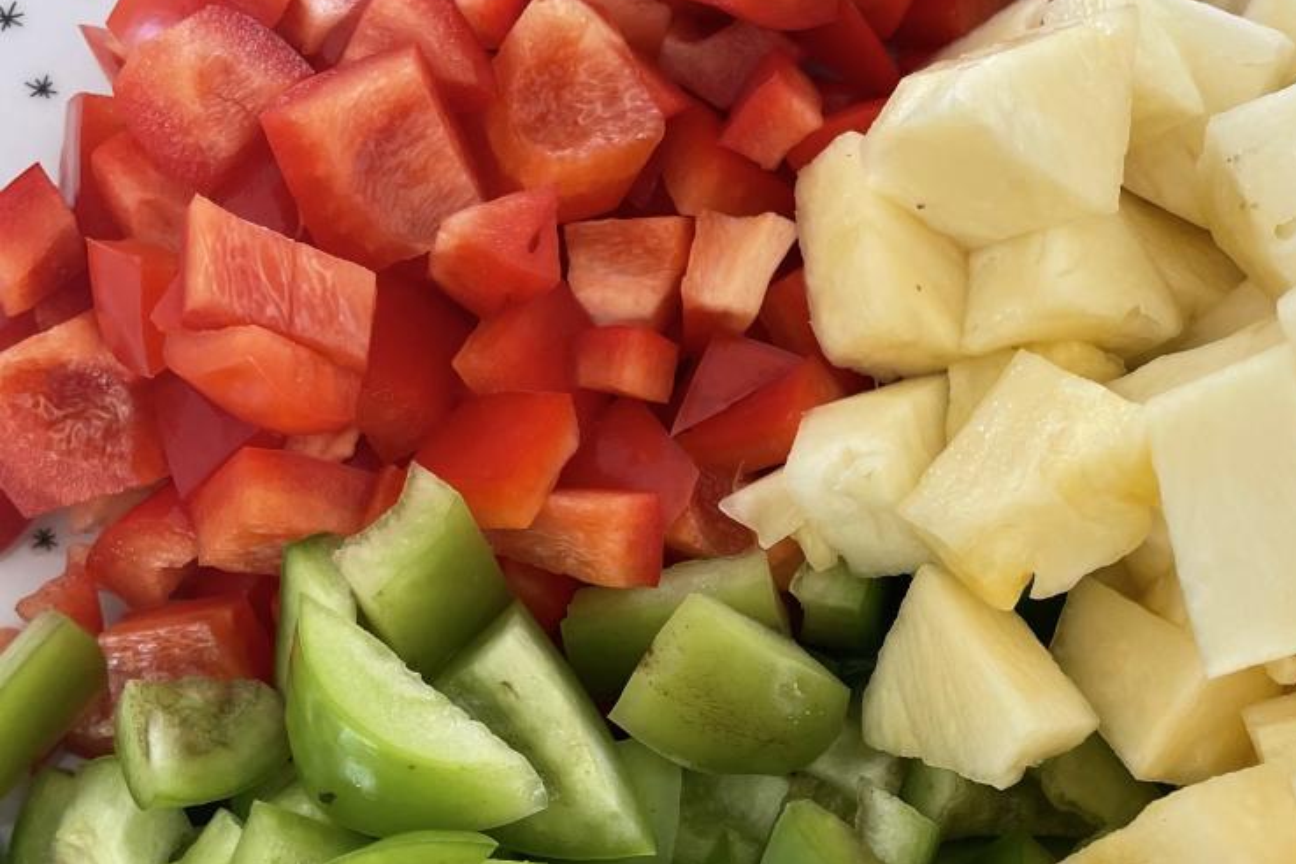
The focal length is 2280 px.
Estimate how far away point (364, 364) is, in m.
0.278
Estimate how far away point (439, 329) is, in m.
0.289
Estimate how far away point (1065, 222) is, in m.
0.276
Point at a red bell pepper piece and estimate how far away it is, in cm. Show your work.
Position in the image: (371, 158)
Edges: (324, 72), (425, 253)
Apparent span = sqrt((425 - 324)**2 + (253 - 72)**2) = 207 px
Actual span ~ 2.5 cm
Distance from the camera = focal length * actual span / apparent span = 2280 * 2.5 / 207 = 27.5 cm
